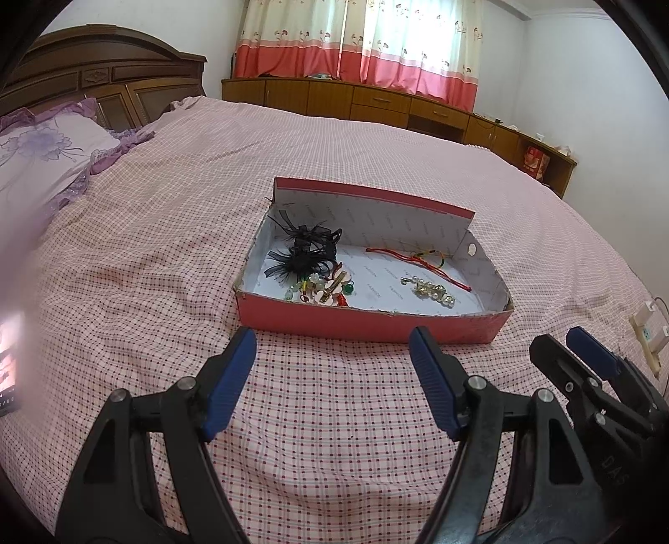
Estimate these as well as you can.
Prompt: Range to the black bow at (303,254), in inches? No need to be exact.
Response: Approximately 11 in.

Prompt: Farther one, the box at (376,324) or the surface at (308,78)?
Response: The surface at (308,78).

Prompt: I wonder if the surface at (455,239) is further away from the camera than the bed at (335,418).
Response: Yes.

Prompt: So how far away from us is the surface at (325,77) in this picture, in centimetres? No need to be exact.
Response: Approximately 178 cm.

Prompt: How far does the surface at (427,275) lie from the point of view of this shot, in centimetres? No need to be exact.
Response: Approximately 32 cm.

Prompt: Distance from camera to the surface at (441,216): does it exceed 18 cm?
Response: Yes.

